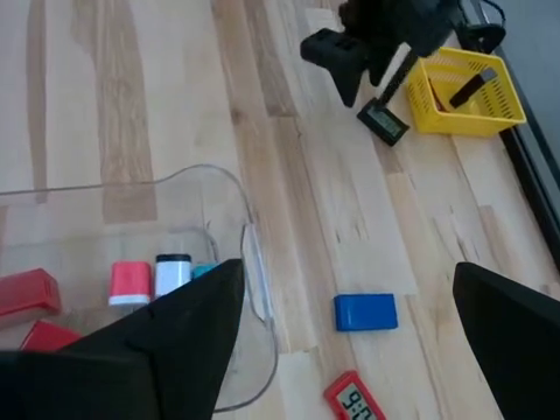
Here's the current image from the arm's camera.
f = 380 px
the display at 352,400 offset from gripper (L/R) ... right 2.5 cm
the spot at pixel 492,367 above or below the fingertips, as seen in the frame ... below
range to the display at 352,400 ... 34.7 cm
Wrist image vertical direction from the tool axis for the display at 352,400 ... down
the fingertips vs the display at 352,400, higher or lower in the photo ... higher
